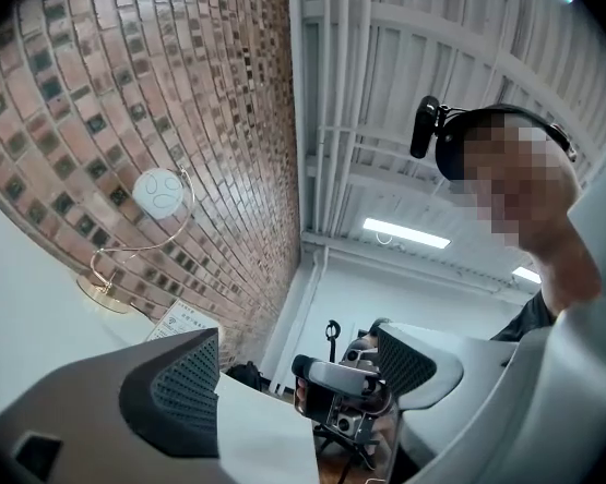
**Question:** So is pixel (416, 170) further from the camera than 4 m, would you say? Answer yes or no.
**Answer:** No.

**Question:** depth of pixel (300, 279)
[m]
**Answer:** About 3.094 m.

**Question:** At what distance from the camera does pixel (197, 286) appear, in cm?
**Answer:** About 70.2 cm.

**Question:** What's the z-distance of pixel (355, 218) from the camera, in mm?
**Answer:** About 2759 mm.

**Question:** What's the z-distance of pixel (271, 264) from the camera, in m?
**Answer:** About 1.687 m.

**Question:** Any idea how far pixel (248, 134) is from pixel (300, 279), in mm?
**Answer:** About 2677 mm.

